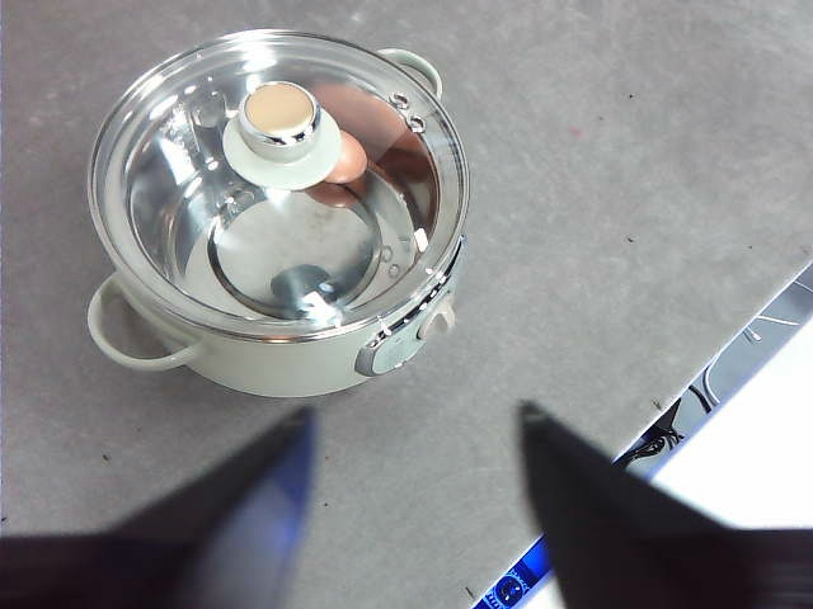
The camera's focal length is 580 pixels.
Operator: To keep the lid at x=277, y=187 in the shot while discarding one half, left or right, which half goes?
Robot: right
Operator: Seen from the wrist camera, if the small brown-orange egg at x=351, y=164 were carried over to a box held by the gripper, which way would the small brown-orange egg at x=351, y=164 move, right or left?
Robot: right
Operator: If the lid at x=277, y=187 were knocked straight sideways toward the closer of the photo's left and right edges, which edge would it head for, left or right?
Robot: left
